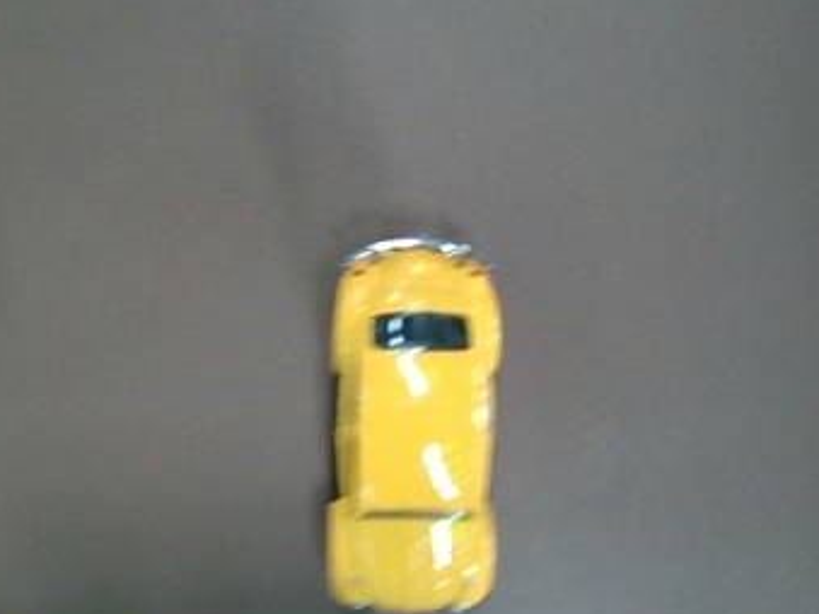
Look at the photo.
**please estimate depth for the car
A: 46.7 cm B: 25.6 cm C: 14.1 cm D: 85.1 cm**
B

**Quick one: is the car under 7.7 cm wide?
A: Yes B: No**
A

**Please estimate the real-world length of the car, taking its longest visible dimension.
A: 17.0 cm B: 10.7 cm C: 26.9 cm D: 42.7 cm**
B

